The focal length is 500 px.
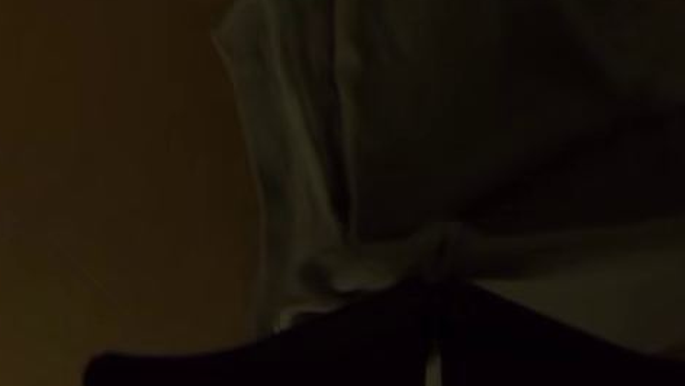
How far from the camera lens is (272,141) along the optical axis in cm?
22.4

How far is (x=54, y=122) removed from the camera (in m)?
0.23

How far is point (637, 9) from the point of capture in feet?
0.70

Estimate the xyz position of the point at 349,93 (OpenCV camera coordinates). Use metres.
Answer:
(0.002, -0.043, 0.214)

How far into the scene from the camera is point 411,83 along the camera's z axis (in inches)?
8.34

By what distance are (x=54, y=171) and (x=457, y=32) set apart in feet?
0.70

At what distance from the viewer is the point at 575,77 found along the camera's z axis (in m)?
0.20

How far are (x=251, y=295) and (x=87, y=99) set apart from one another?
0.13 meters

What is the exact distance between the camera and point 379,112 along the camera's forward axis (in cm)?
20.3

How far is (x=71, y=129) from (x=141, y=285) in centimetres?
8.5

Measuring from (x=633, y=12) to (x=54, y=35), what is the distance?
309 mm

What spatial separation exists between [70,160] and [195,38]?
0.09 metres

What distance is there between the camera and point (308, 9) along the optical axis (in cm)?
21.7

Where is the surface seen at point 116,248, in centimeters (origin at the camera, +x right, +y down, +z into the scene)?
(-11.0, 2.8, 22.4)

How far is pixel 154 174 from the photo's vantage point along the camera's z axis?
22.9 cm

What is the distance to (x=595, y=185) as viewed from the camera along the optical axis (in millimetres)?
201

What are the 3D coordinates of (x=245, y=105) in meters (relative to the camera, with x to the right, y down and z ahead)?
(-0.045, -0.040, 0.229)

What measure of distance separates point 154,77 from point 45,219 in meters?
0.09
